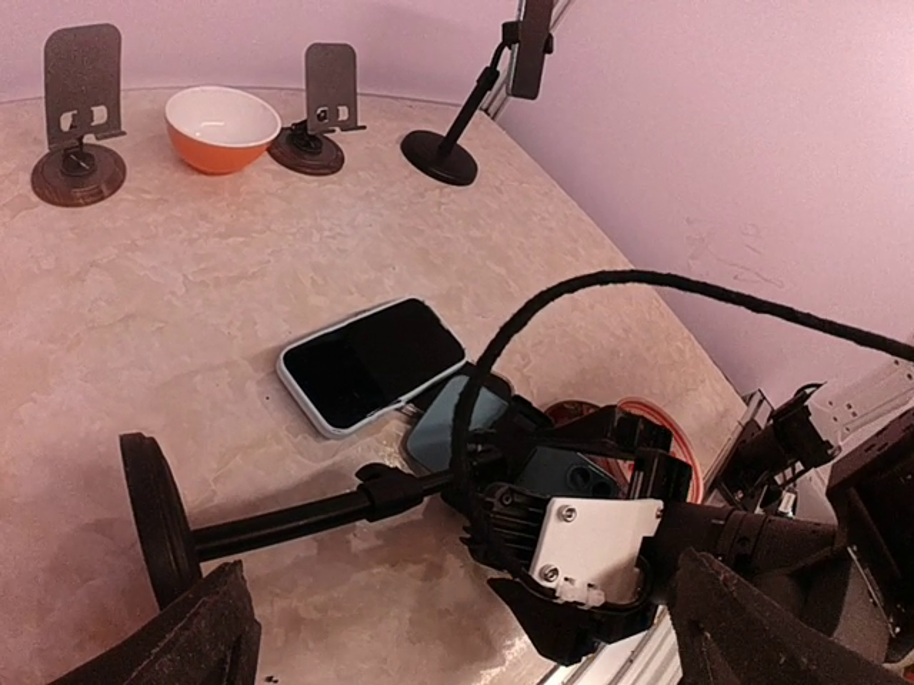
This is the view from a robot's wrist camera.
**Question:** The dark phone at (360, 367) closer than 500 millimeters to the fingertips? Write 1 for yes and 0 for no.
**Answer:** 1

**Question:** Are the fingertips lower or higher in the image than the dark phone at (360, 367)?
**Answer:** lower

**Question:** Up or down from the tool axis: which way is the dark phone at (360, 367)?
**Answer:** down

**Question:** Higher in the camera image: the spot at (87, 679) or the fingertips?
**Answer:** the fingertips

